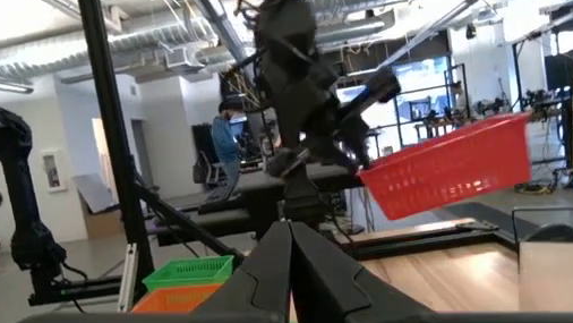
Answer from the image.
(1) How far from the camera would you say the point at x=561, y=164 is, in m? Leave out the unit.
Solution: 3.777
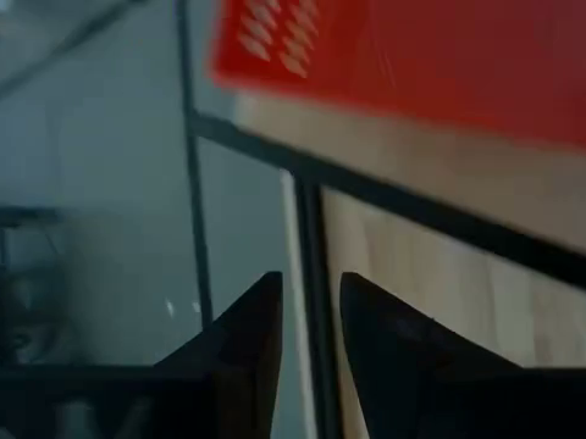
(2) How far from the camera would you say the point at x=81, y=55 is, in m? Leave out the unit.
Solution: 2.105
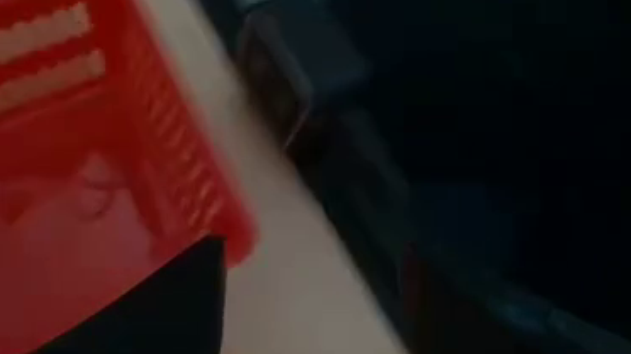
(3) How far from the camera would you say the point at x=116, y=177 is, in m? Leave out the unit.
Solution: 0.215
